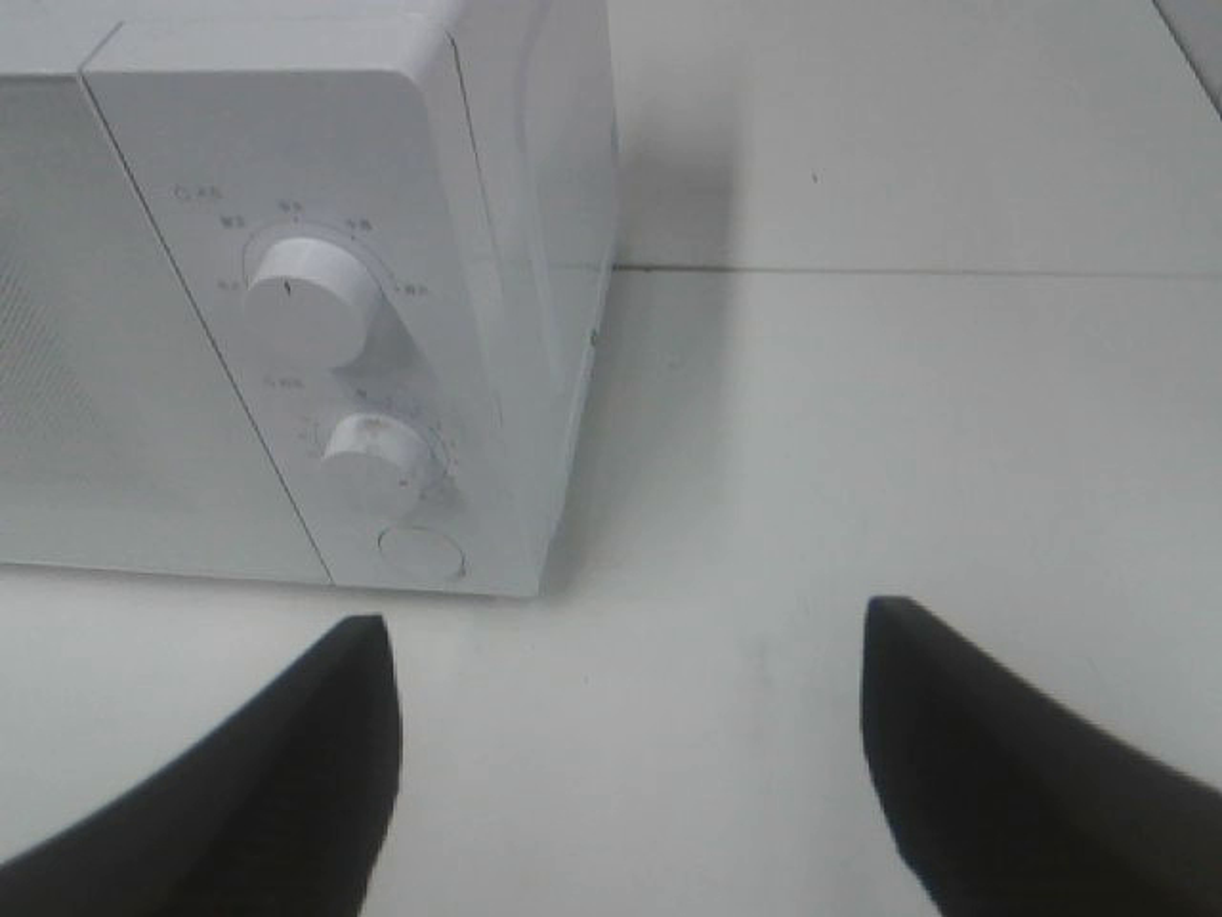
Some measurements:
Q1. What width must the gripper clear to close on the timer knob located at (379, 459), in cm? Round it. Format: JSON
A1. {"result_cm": 4}

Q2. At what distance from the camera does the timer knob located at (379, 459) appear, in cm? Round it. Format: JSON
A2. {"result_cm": 33}

